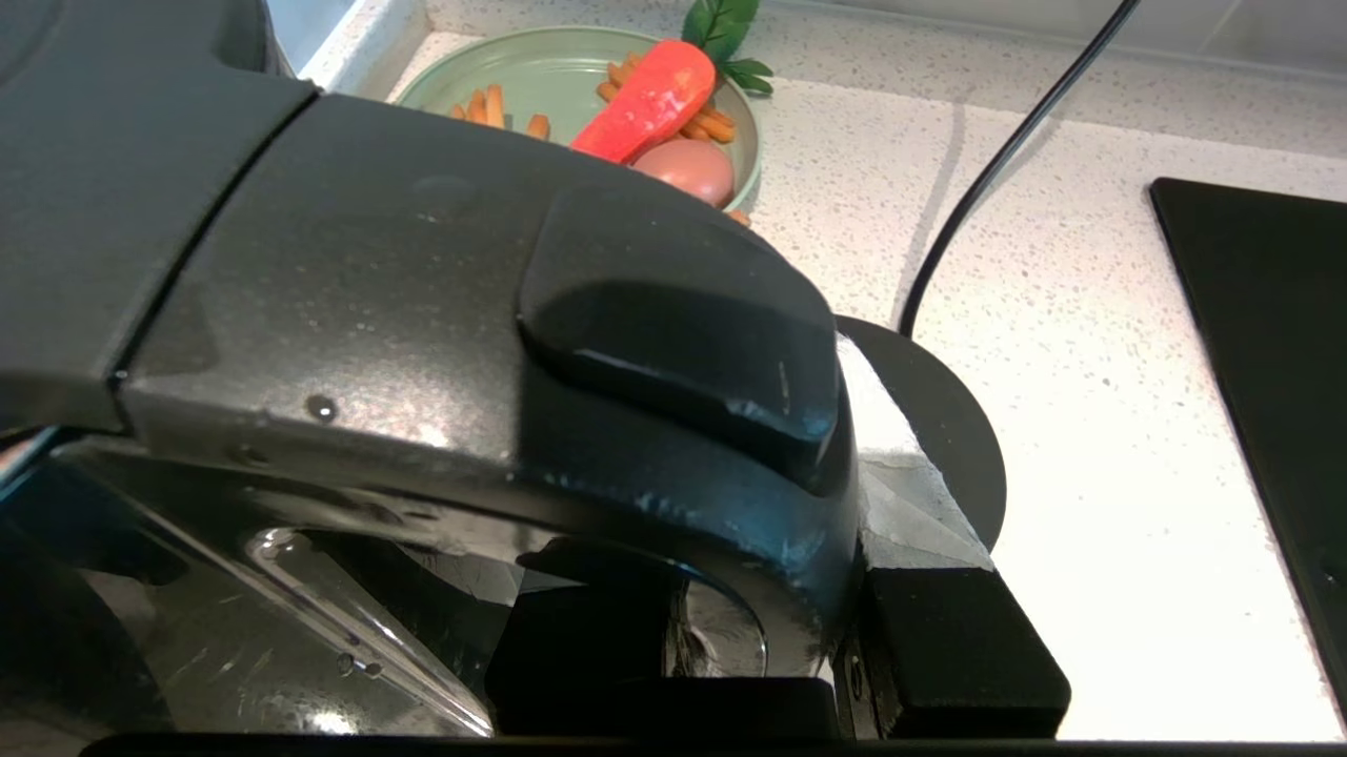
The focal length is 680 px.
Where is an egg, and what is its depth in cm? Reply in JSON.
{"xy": [689, 164], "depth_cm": 33.6}
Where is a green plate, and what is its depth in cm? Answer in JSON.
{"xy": [544, 64], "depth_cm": 39.6}
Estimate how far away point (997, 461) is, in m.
0.28
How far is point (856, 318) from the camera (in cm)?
33.8
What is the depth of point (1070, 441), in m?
0.31
